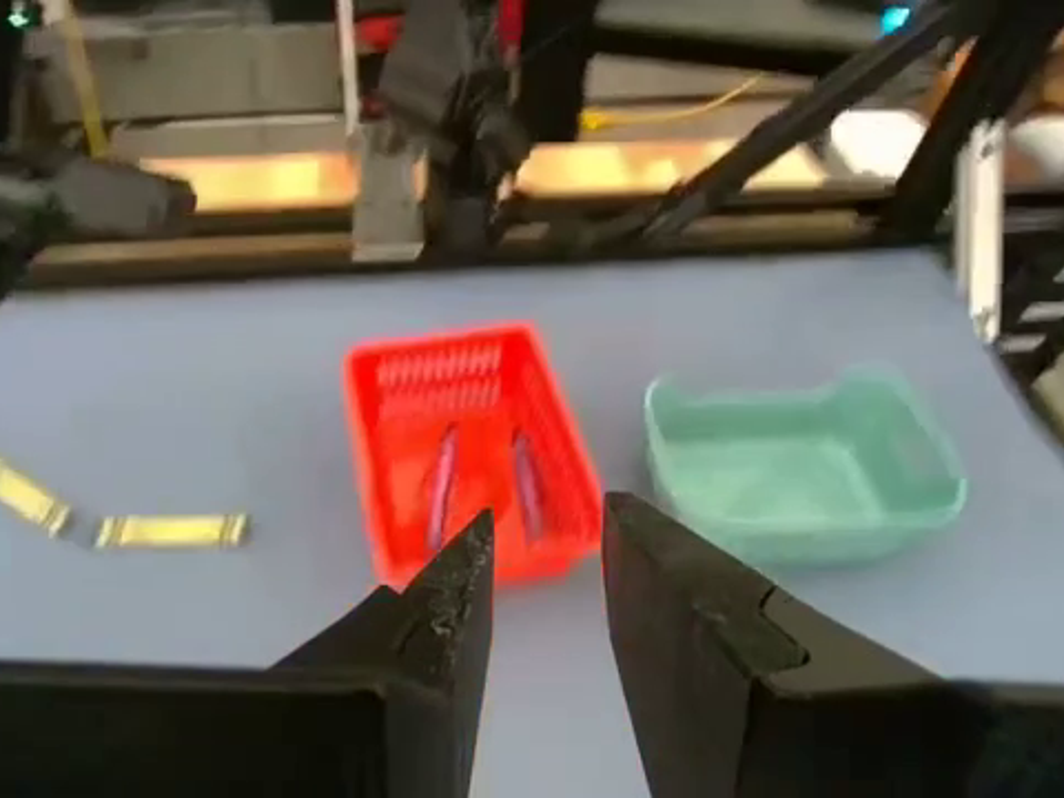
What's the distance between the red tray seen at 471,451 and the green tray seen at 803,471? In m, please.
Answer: 0.201
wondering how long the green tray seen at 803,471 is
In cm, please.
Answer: 16.0
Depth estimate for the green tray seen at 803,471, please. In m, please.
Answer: 0.431
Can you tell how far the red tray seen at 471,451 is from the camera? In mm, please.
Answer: 437
